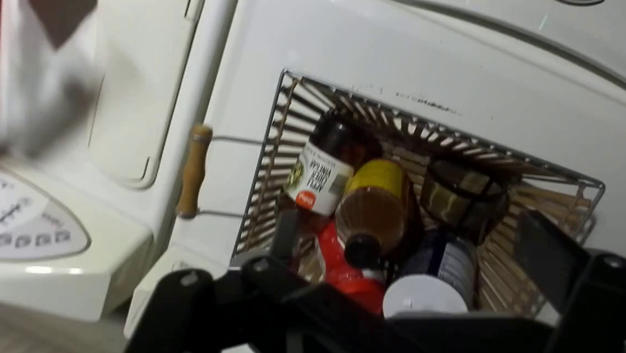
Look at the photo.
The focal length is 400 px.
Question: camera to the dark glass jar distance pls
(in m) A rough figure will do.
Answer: Roughly 0.43 m.

